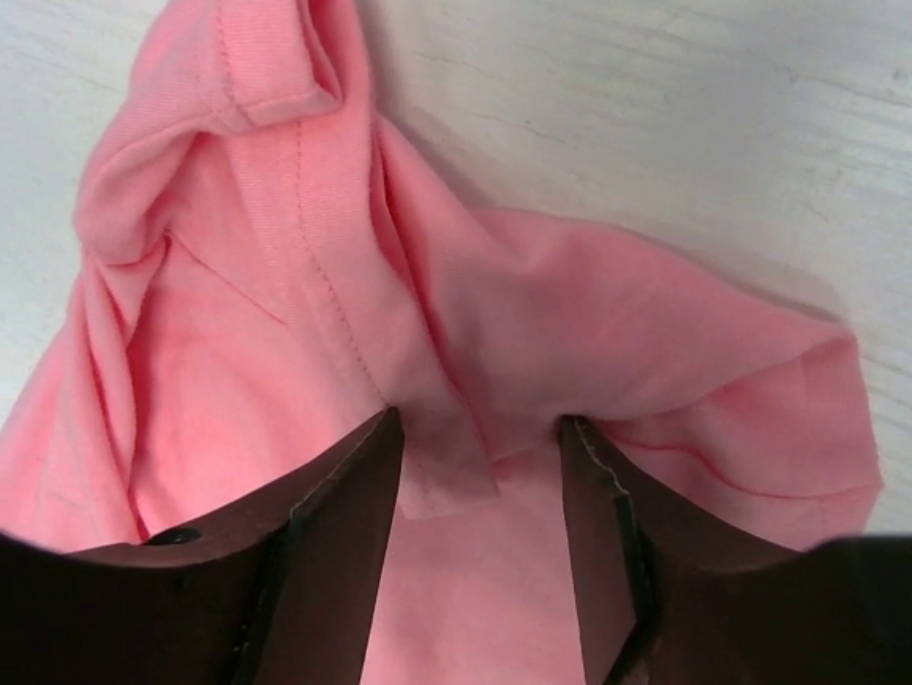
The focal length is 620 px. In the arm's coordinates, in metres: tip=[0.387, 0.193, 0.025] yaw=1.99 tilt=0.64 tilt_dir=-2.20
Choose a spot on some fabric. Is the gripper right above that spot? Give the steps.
Fabric: at (286, 279)
Spot straight below the gripper: (479, 427)
Error right in the picture ≈ -0.040 m
Error up in the picture ≈ 0.036 m
Picture right, in the arm's axes = (cos(yaw), sin(yaw)) = (cos(1.99), sin(1.99)) = (-0.407, 0.913)
Picture up, in the arm's axes = (-sin(yaw), cos(yaw)) = (-0.913, -0.407)
Move = error right × picture right + error up × picture up = -0.040 × (-0.407, 0.913) + 0.036 × (-0.913, -0.407) = (-0.017, -0.051) m
Goal = tip + move = (0.387, 0.193) + (-0.017, -0.051) = (0.370, 0.142) m
Length of the move = √((-0.017)² + (-0.051)²) = 0.054 m
Lined up (within 0.02 m)? 0.054 ≥ 0.02, so no
